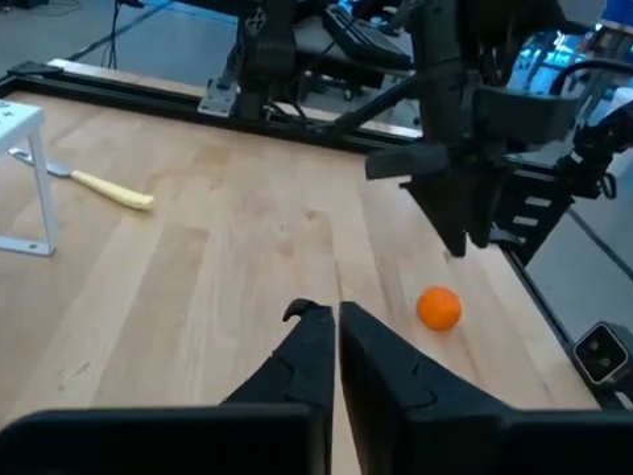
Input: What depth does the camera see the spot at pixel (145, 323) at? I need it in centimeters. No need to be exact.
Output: About 34 centimeters
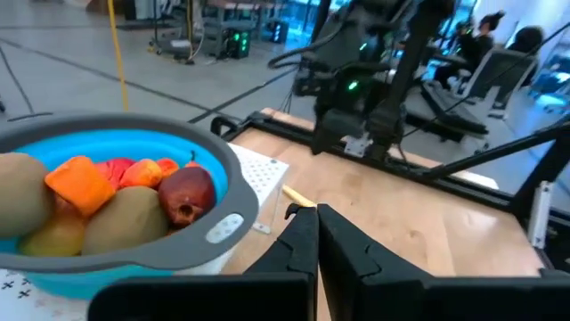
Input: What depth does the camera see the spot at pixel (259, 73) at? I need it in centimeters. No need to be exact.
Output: About 452 centimeters
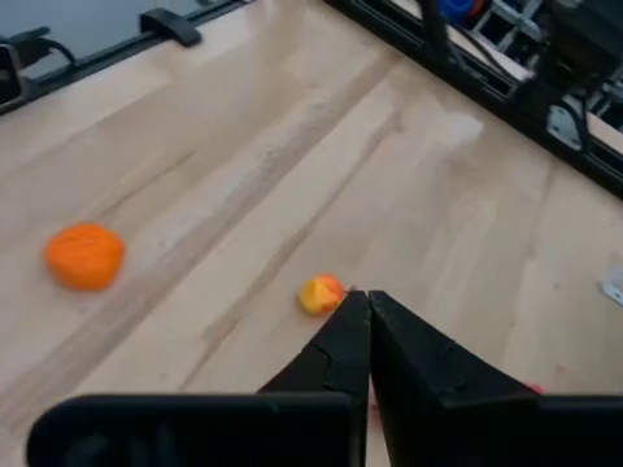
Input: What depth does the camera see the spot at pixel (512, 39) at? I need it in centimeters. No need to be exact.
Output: About 197 centimeters
